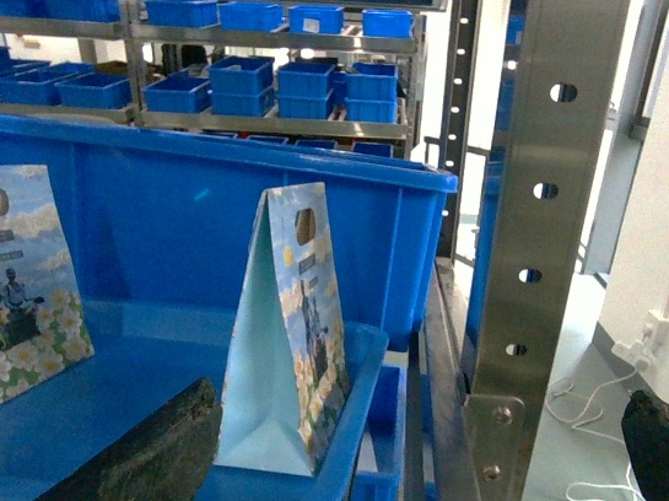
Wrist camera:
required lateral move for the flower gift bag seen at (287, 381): Left
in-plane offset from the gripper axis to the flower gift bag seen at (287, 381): Left: 60mm; down: 106mm
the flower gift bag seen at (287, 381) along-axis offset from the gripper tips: 122mm
